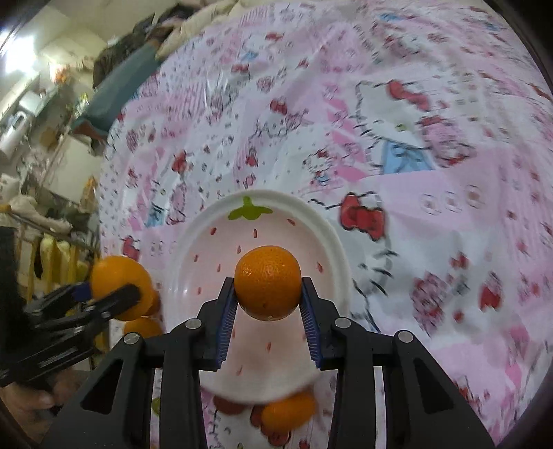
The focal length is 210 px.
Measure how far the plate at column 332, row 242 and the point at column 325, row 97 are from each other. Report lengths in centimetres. Straight line: 18.5 cm.
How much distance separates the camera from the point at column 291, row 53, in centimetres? Around 25.6 cm.
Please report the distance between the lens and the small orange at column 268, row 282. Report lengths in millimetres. Depth: 104 mm.
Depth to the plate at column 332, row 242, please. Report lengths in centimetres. Looks like 15.8 cm.
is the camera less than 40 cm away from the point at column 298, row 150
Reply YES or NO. YES
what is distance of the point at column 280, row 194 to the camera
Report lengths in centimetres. 19.3 cm from the camera.
